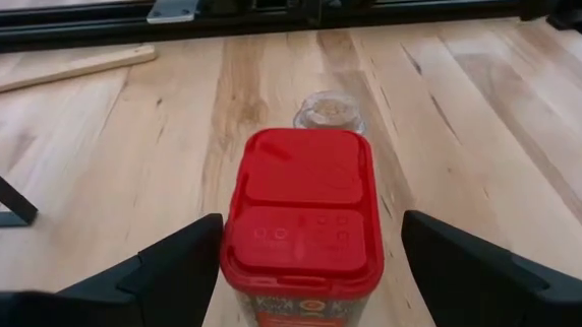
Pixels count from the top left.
depth reading for point column 263, row 199 ... 4 inches.
distance camera to point column 88, row 217 ... 8 inches.
3D dist point column 276, row 48 to point column 88, row 217 ... 9 inches.
point column 380, row 29 depth ... 14 inches.
point column 470, row 251 z-depth ... 3 inches.
